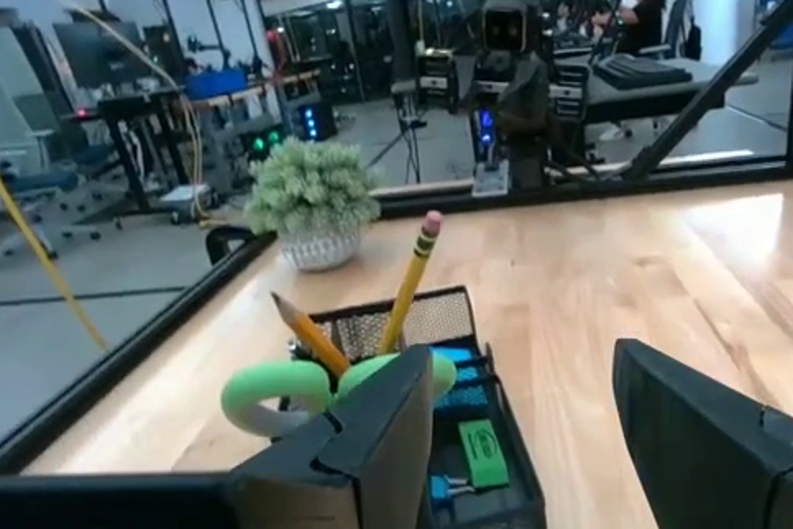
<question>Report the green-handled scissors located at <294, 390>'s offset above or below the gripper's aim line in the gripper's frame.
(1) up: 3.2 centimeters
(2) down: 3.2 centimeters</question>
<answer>2</answer>
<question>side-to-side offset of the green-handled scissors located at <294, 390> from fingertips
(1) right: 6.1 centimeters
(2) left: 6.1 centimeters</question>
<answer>2</answer>
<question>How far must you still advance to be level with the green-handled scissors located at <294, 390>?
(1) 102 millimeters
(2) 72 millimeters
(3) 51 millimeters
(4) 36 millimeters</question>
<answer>4</answer>
